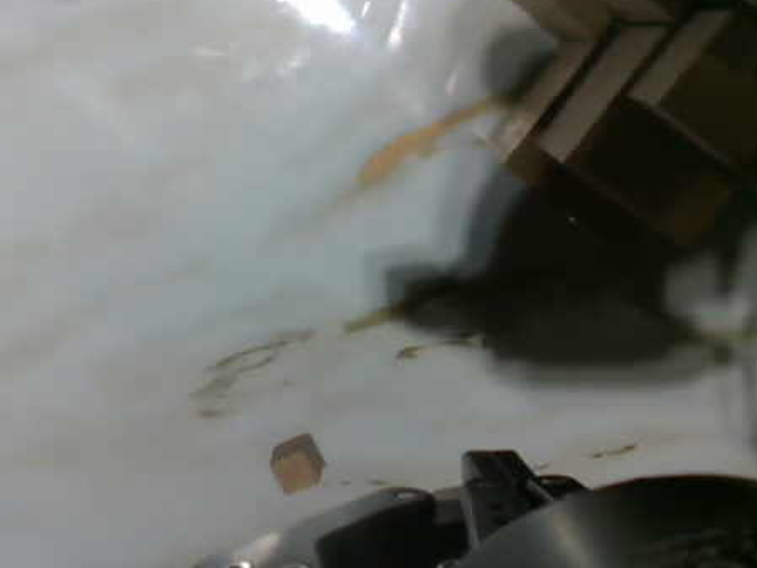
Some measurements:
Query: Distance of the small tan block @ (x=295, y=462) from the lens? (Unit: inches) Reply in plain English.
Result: The small tan block @ (x=295, y=462) is at a depth of 15 inches.
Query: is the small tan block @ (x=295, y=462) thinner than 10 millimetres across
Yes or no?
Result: no
